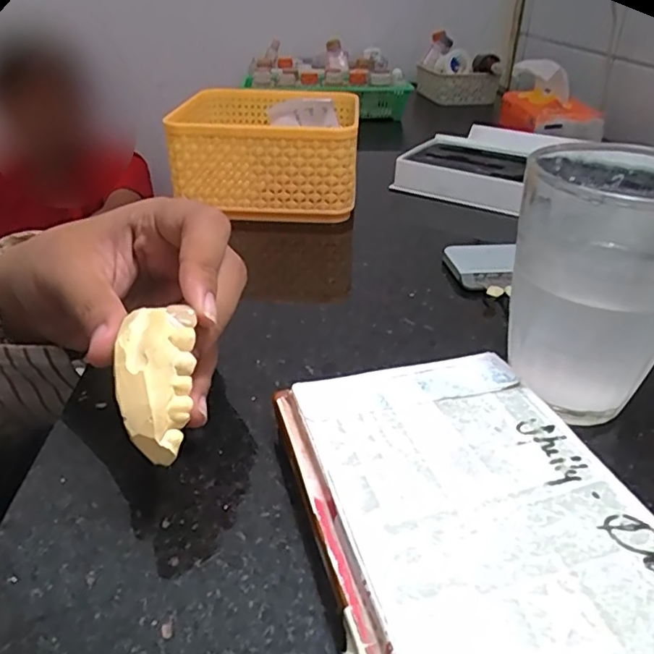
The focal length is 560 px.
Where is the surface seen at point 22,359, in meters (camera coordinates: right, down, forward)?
(-0.147, 0.016, 0.269)

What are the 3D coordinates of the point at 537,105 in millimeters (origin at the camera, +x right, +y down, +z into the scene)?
(300, -316, 795)

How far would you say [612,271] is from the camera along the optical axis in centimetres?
17.4

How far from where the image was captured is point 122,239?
0.729ft

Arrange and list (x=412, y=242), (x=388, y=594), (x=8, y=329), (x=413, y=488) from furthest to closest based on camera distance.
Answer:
(x=412, y=242), (x=8, y=329), (x=413, y=488), (x=388, y=594)

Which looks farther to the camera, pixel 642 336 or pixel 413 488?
pixel 642 336

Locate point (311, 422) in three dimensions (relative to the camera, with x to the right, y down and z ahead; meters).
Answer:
(-0.005, 0.032, 0.186)

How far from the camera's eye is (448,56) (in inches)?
44.03

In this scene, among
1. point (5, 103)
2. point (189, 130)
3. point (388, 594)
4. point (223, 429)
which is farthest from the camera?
point (5, 103)

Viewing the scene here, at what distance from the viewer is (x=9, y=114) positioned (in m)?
1.446

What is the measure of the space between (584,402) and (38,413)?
0.270 metres

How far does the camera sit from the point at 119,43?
53.00 inches

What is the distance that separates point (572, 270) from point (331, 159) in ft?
0.707

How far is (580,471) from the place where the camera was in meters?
0.169

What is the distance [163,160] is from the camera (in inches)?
52.59

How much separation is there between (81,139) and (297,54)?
620mm

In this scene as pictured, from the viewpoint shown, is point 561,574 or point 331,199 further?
point 331,199

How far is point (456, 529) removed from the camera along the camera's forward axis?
0.151 metres

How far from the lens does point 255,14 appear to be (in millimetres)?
1223

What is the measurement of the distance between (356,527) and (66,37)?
5.174 feet

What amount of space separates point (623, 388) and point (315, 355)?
0.413 feet

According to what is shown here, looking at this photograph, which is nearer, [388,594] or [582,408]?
[388,594]
